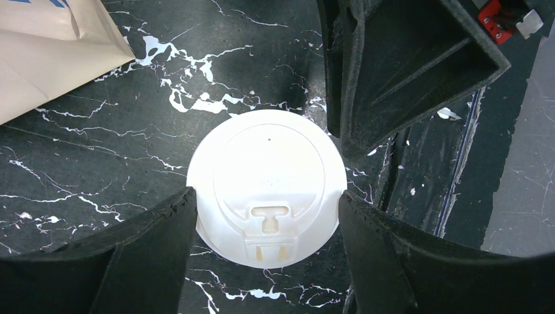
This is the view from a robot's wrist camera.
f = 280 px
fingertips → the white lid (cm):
0.9
